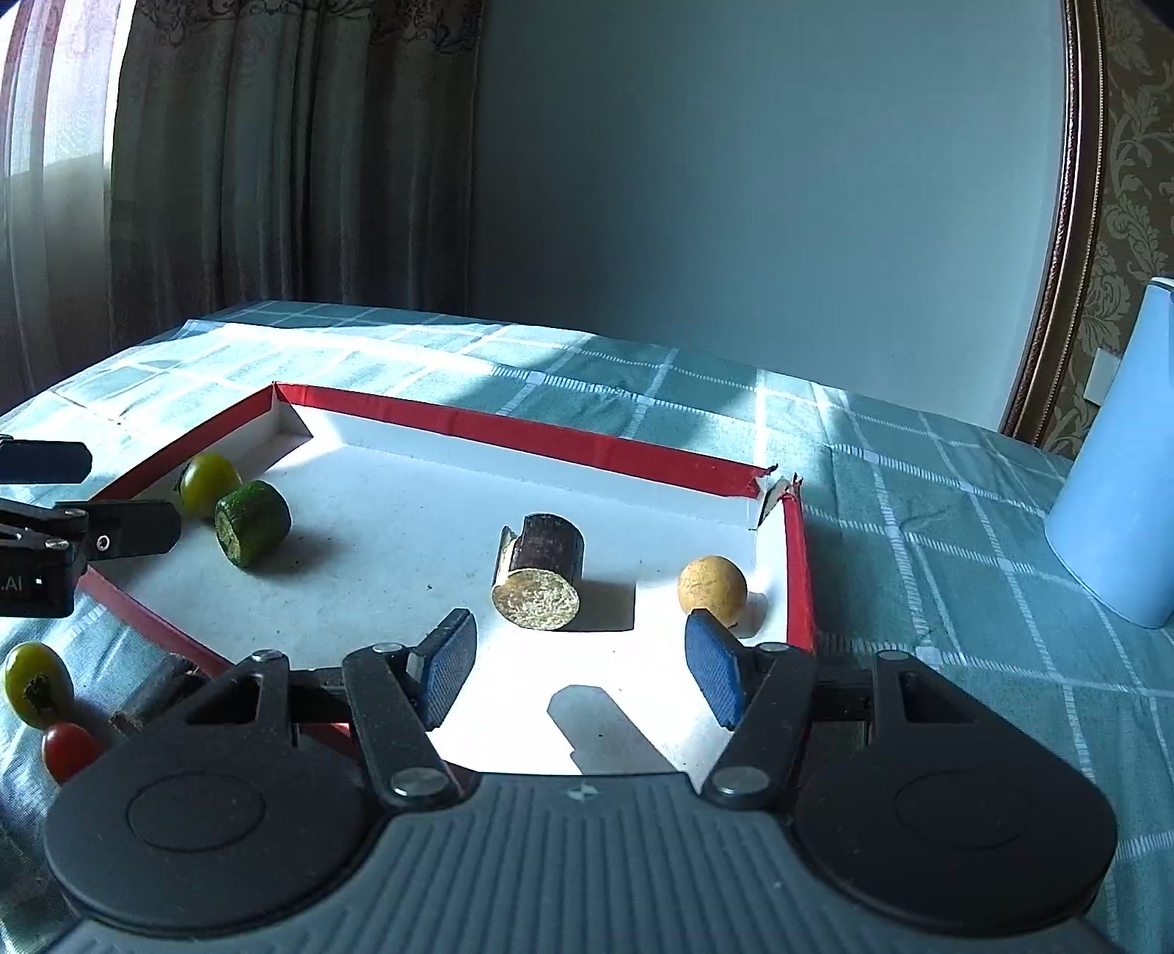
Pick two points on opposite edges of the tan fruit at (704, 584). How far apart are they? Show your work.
Physical size ≈ 3.0 cm
Edges: (679, 575), (746, 600)
Apparent size = √((746 − 679)² + (600 − 575)²) = 72 px
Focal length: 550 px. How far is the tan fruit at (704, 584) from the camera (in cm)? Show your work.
Depth = focal length × physical size / apparent size = 550 × 3.0 / 72 = 22.9 cm
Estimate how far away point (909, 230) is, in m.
0.758
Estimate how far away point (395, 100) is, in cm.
93.1
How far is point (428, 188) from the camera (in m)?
1.113
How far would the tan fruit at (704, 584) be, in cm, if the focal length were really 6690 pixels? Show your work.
Depth = focal length × physical size / apparent size = 6690 × 3.0 / 72 = 278.8 cm
